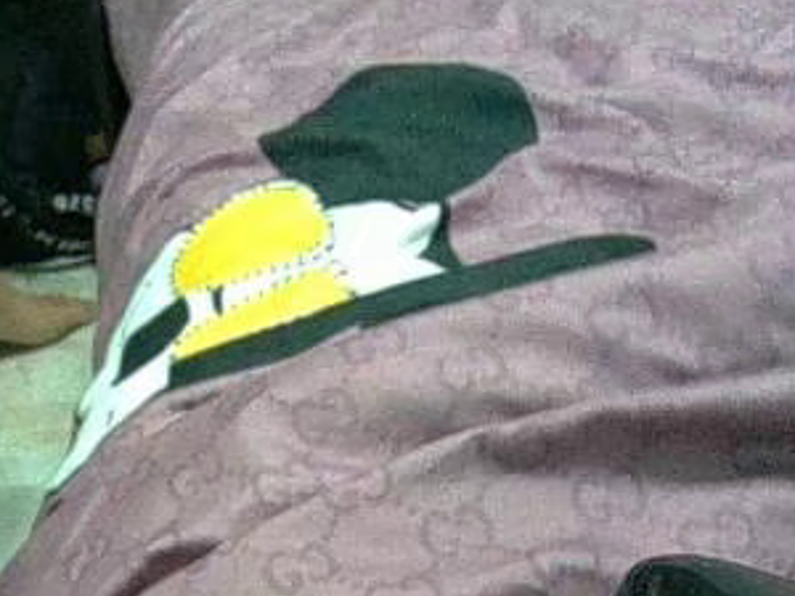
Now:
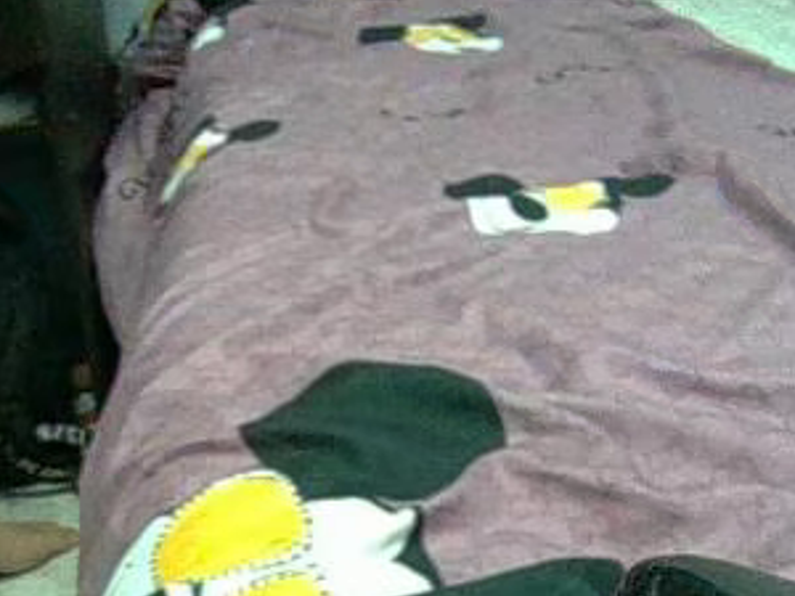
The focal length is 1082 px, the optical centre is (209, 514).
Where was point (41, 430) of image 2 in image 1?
[57, 200]
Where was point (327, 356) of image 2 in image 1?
[350, 66]
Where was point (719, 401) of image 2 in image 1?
[769, 88]
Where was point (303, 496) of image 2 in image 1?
[325, 203]
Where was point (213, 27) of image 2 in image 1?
out of view
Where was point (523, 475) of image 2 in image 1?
[555, 169]
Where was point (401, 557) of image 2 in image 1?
[425, 253]
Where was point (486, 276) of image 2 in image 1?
out of view
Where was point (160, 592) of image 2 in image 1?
[180, 300]
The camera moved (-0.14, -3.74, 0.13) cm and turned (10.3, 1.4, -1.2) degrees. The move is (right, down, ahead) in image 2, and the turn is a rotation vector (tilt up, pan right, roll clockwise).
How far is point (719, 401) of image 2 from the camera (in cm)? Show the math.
Same point in image 1: (769, 88)
Lens distortion: small
With the camera's turn undone = (769, 88) rotated by (-10.3, -1.4, 1.2) degrees = (715, 314)
Disparity in y = 314 − 401 = -87 px
Pixels from centre = 314 − 514 = -200 px
Depth = (focal length × move down − pixels from centre × move ahead) / disparity = (1082 × (-3.74) − (-200) × 0.13) / (-87) = (-4046.68 − (-26)) / (-87) = -4020.68 / (-87) = 46.2 cm
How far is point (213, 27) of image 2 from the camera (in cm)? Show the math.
Same point in image 1: out of view, so can't triangulate
Depth by eye ≈ 124.0 cm
